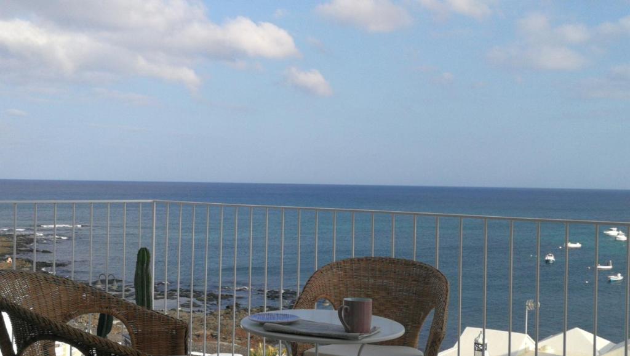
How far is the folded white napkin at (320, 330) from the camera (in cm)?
204.9
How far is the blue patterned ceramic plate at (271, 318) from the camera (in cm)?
219.7
